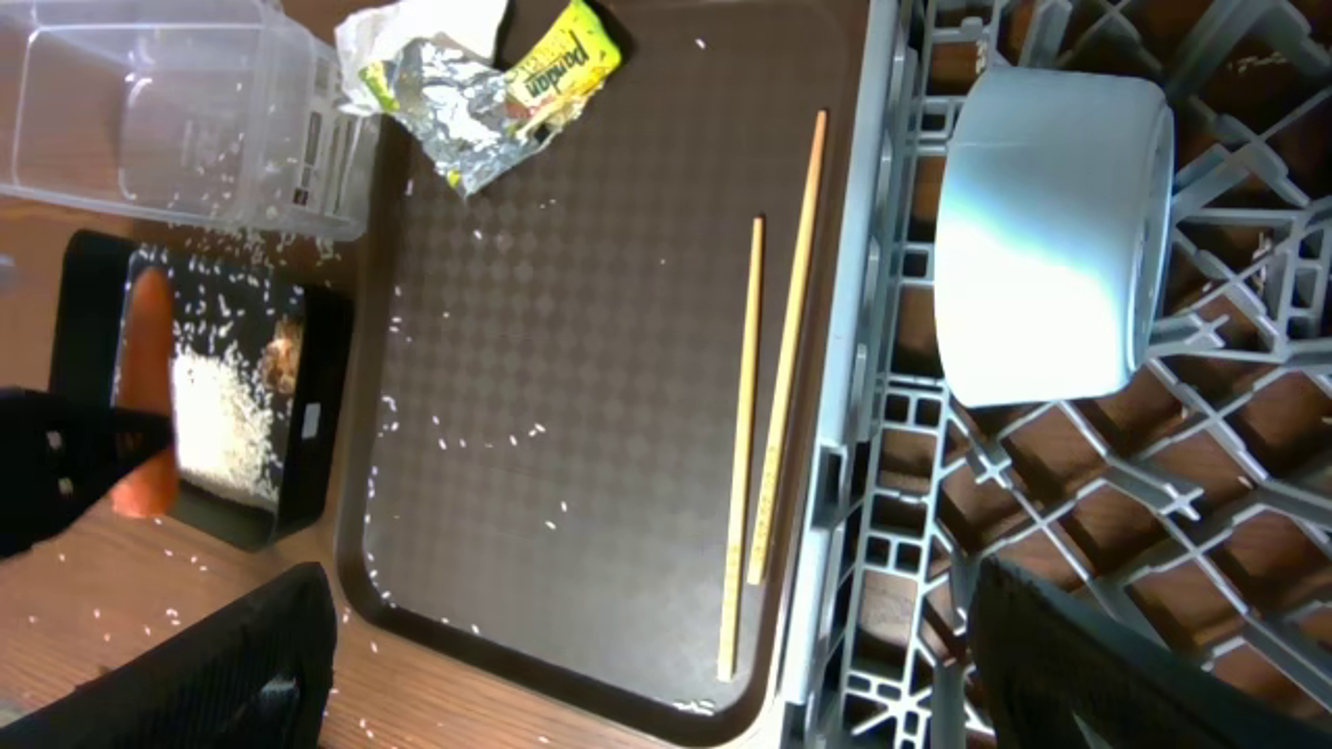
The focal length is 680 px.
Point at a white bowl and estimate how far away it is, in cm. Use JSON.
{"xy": [1052, 231], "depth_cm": 18.6}
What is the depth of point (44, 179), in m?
0.524
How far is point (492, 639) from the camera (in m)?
0.412
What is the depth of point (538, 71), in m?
0.392
